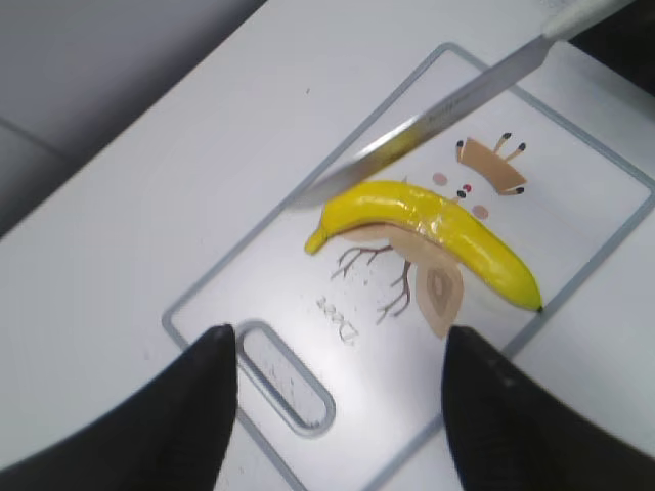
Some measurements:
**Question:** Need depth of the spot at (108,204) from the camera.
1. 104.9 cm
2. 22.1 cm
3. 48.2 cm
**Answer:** 3

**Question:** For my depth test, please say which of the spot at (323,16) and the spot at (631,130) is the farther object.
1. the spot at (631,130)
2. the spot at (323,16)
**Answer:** 2

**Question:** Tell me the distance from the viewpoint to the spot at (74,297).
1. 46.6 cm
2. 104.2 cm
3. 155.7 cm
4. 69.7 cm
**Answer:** 1

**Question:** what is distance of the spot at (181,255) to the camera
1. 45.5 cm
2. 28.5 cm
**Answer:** 1

